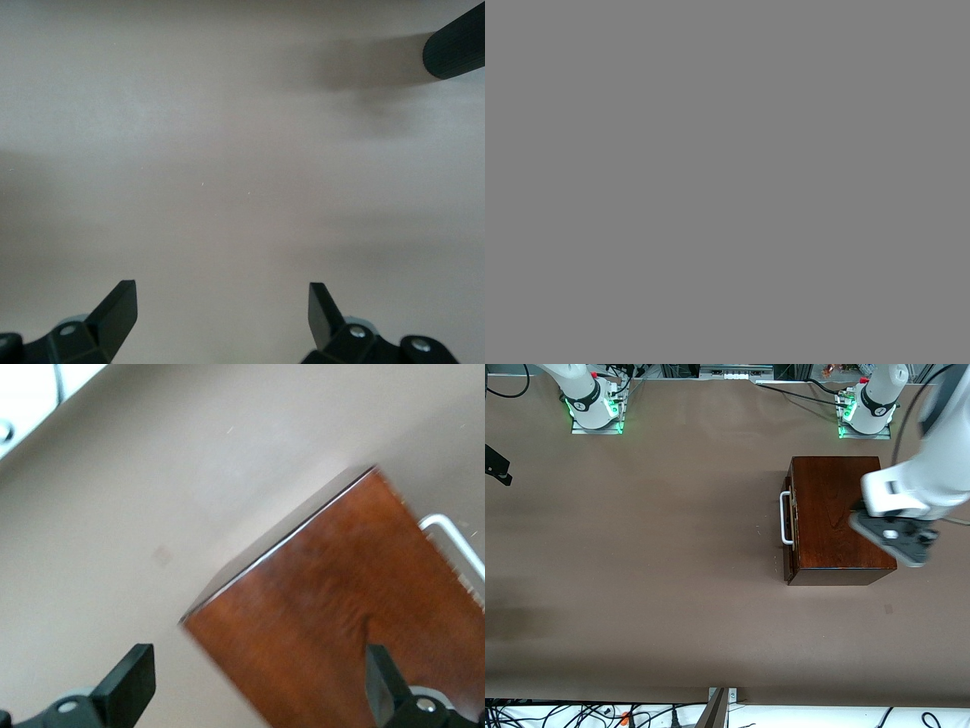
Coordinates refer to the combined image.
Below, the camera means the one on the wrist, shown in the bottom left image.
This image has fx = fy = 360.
Operator: Teleop check — nudging the hand 40 cm forward, would it still be short of the box located at (355, 616)? Return a boolean.
Robot: false
Operator: How far across, left or right, is the box located at (355, 616) from the jaws?
Robot: 8.3 cm right
